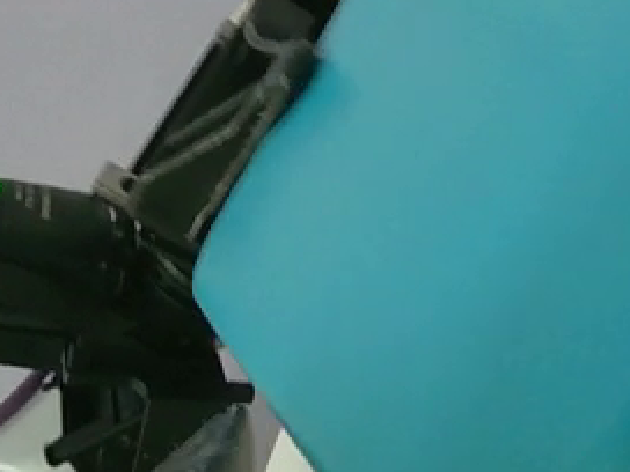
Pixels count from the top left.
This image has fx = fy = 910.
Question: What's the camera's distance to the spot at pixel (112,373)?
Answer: 366 mm

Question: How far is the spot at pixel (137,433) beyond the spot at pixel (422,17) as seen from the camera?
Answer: 212 mm

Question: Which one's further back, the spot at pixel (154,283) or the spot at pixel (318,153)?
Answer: The spot at pixel (154,283)

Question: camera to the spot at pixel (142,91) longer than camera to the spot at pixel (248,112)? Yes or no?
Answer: Yes

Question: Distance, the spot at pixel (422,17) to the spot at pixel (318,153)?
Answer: 32 mm

